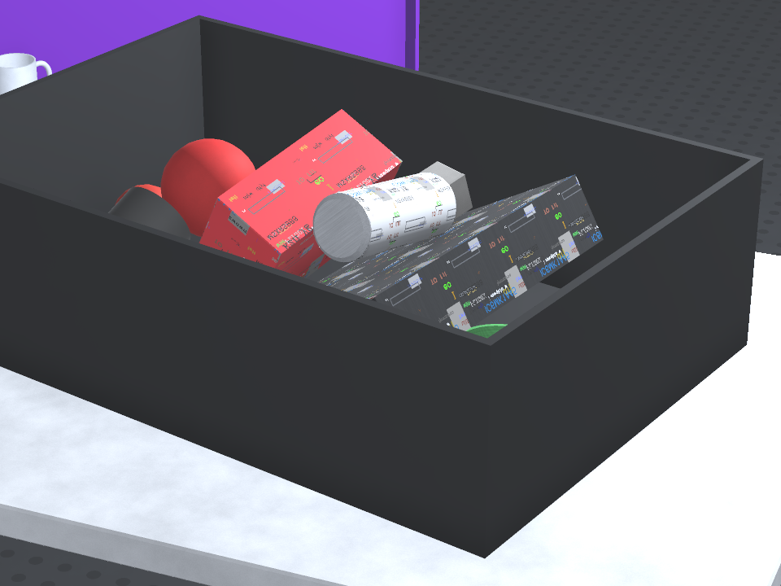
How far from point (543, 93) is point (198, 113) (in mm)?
2112

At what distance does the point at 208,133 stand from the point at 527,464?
67.8cm

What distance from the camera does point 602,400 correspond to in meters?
1.559

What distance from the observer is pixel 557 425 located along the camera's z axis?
59.39 inches

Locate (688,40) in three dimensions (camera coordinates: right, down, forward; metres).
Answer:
(0.622, -0.527, 4.347)

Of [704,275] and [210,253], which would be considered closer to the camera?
[210,253]

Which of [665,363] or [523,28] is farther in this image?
[523,28]

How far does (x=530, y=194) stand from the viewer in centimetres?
168.6

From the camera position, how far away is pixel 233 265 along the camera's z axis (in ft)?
4.966

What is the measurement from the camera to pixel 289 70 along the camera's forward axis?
1.946 meters

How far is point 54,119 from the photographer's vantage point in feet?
6.106

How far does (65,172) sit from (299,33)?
218.2 cm

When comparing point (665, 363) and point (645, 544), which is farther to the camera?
point (665, 363)

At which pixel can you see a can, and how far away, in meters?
(383,216), 1.582 meters

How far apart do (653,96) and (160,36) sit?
7.325 ft

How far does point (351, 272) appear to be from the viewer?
170.4 centimetres

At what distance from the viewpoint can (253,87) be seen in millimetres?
1981

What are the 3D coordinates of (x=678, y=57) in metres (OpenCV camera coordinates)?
(0.589, -0.481, 4.254)
